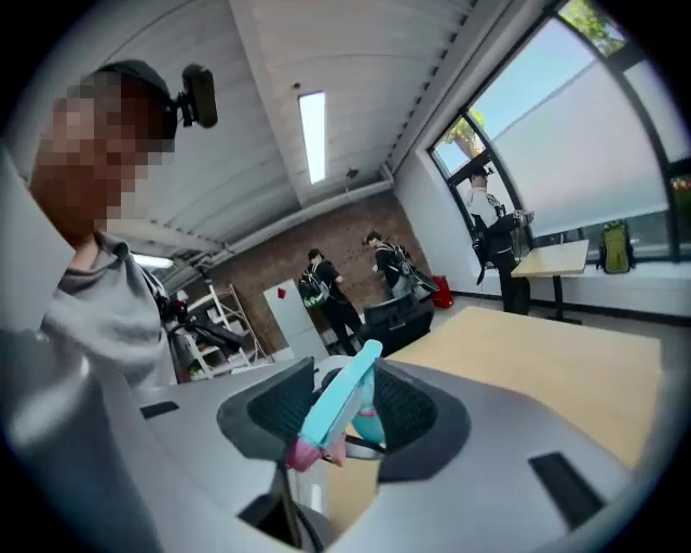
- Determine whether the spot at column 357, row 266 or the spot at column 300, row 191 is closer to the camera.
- The spot at column 300, row 191
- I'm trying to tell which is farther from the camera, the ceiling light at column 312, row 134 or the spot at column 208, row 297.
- The spot at column 208, row 297
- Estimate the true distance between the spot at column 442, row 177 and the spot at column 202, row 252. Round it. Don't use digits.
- Four hundred thirty-nine centimetres
